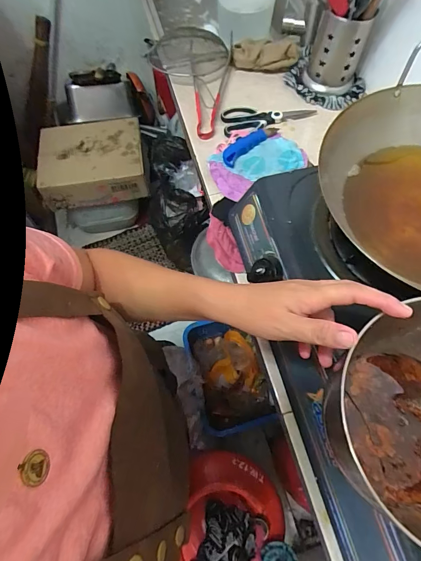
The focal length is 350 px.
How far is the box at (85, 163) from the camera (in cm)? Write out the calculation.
Edge pixels: (36, 170), (143, 157)
True size across the view ~ 41.4 cm
Size in pixels = sqrt((143 - 36)**2 + (170 - 157)**2) = 108 px
Depth = focal length * true size / size in pixels = 350 * 41.4 / 108 = 134.2 cm
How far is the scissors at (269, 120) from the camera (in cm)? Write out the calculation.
Edge pixels: (224, 134), (316, 110)
True size across the view ~ 19.8 cm
Size in pixels = sqrt((316 - 224)**2 + (134 - 110)**2) = 95 px
Depth = focal length * true size / size in pixels = 350 * 19.8 / 95 = 72.9 cm
